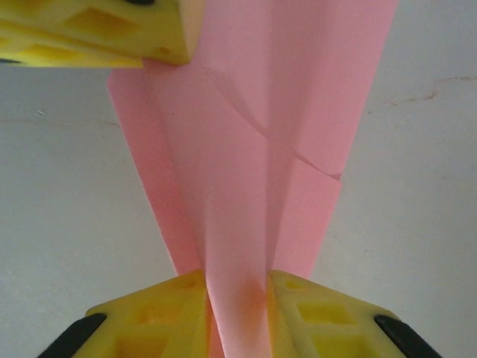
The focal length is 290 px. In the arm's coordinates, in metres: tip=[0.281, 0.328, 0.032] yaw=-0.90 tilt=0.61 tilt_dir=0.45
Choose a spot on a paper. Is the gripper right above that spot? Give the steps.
Paper: at (239, 134)
Where the gripper would land: (239, 281)
Offset right in the image ≈ 0.000 m
Offset up in the image ≈ 0.051 m
Image right, in the arm's axes = (cos(yaw), sin(yaw)) = (cos(-0.90), sin(-0.90)) = (0.622, -0.783)
Image up, in the arm's axes = (-sin(yaw), cos(yaw)) = (0.783, 0.622)
Move = offset right × image right + offset up × image up = 0.000 × (0.622, -0.783) + 0.051 × (0.783, 0.622) = (0.040, 0.032) m
New position = tip + move = (0.281, 0.328) + (0.040, 0.032) = (0.321, 0.360) m
Length of the move = √(0.040² + 0.032²) = 0.051 m
Lined up (within 0.02 m)? 0.051 ≥ 0.02, so no
